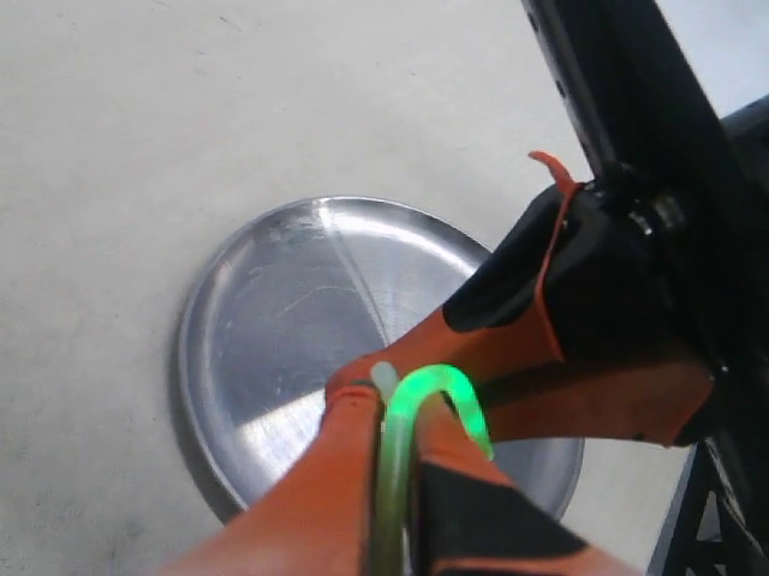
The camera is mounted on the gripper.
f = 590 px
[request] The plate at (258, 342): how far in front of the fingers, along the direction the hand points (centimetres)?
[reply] 22.6
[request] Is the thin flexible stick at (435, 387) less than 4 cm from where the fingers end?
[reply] Yes.
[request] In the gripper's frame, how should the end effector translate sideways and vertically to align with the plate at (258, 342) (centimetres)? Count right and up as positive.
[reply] [-7.9, -10.4]
